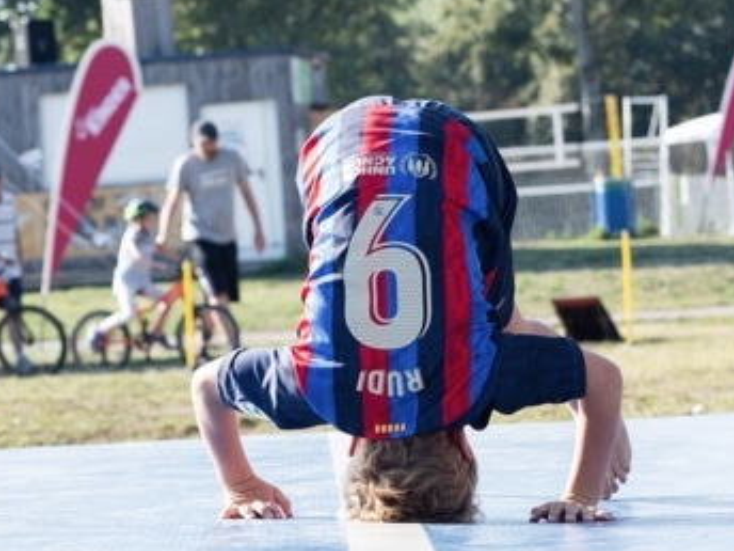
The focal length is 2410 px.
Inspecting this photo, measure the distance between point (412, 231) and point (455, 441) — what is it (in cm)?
45

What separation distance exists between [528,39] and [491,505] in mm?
54874

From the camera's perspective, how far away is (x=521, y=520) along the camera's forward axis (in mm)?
4996

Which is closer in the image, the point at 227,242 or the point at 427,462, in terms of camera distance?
the point at 427,462

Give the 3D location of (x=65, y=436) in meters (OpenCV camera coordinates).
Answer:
(-1.61, 0.86, 12.82)

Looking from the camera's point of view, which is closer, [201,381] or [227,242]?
[201,381]

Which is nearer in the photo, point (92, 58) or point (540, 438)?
point (540, 438)

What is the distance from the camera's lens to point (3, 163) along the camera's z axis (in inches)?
1237

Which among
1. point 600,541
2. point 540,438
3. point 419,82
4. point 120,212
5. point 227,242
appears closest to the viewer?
point 600,541

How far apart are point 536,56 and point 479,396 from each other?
187ft

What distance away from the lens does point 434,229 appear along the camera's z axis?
4.88 metres

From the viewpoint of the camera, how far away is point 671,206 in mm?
36096

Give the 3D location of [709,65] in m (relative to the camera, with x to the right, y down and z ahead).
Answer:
(8.34, -5.11, 58.95)

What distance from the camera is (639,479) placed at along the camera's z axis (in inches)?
233

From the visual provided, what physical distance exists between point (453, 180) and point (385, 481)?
63 centimetres

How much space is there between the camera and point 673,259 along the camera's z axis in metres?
27.5

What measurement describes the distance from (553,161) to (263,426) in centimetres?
2470

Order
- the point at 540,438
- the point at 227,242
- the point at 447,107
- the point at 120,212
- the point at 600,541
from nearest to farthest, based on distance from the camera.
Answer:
the point at 600,541
the point at 447,107
the point at 540,438
the point at 227,242
the point at 120,212

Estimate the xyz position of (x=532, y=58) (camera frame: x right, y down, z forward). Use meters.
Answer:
(4.26, -5.57, 62.32)

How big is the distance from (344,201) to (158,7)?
27872 mm

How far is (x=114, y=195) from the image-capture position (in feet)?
102

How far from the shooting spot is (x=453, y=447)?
4.93m

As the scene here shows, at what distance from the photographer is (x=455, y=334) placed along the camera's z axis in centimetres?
484
